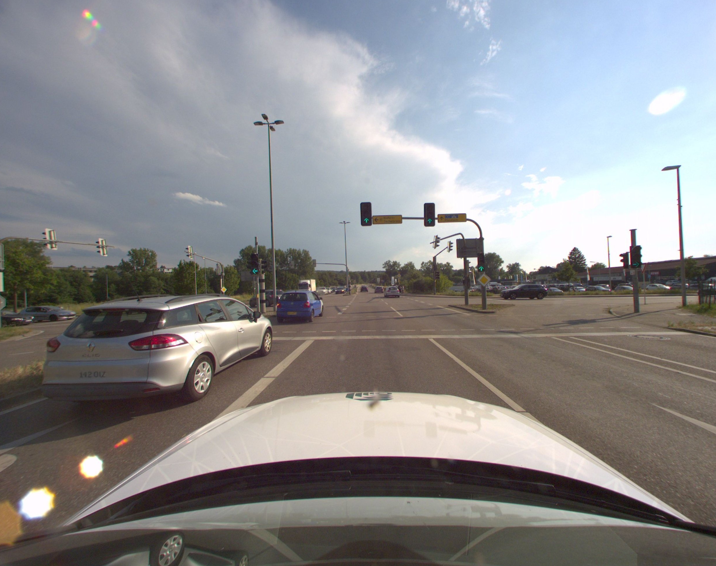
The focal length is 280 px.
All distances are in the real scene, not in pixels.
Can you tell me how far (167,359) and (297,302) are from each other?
8.97 metres

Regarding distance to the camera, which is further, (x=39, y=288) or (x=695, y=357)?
(x=39, y=288)

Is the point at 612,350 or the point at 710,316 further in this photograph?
the point at 710,316

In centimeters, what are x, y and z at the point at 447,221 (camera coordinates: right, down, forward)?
(534, -360, 1666)

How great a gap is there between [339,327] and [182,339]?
7.42 metres

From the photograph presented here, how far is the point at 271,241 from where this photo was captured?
58.8 feet

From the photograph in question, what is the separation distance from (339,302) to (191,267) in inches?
1650

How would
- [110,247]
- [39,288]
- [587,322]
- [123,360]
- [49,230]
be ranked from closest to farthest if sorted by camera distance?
[123,360]
[587,322]
[49,230]
[110,247]
[39,288]

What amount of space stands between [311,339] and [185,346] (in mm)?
4884

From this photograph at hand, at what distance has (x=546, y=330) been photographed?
29.8ft

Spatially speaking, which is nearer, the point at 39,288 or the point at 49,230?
the point at 49,230

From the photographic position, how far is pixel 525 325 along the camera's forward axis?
10.4 m

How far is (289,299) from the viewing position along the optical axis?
12.4 metres

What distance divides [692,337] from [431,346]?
711 centimetres

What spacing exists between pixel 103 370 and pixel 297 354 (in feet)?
12.5

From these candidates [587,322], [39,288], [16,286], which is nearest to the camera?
[587,322]

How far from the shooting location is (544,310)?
16490 millimetres

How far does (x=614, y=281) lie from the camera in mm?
72770

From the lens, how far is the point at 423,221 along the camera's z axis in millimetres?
16383

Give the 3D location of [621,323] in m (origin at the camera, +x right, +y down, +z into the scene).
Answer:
(9.99, 1.52, 10.38)

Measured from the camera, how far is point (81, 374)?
300 centimetres

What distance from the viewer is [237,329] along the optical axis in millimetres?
5174

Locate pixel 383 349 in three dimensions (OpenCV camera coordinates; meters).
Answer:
(0.61, 1.55, 6.62)
